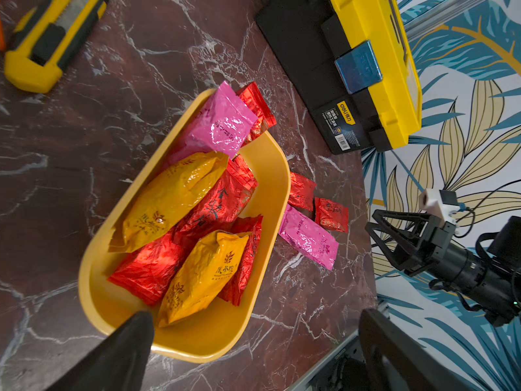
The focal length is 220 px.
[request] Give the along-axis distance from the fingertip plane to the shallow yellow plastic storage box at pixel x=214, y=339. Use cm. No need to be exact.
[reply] Roughly 7 cm.
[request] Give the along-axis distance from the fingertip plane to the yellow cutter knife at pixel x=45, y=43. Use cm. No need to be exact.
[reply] Roughly 15 cm.
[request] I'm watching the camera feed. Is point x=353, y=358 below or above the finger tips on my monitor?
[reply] Below.
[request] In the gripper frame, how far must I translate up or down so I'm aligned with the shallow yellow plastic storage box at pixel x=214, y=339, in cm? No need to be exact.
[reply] Down 13 cm.
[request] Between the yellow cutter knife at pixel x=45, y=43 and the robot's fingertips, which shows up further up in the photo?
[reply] The yellow cutter knife at pixel x=45, y=43.
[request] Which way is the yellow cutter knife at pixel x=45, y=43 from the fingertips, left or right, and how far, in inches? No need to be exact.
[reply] Left 7 in.
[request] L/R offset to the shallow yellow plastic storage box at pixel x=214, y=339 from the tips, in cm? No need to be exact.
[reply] Left 4 cm.
